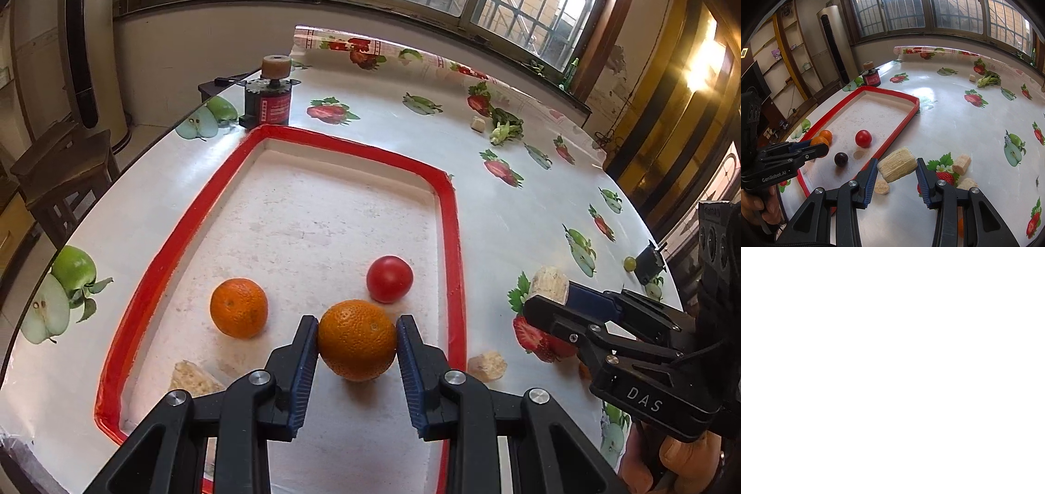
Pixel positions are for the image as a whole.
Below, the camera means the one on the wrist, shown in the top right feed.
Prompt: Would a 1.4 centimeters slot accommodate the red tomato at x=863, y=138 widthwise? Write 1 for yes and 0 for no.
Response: 0

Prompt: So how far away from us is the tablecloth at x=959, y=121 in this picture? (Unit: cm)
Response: 22.5

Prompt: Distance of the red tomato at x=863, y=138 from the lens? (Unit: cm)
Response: 20.7

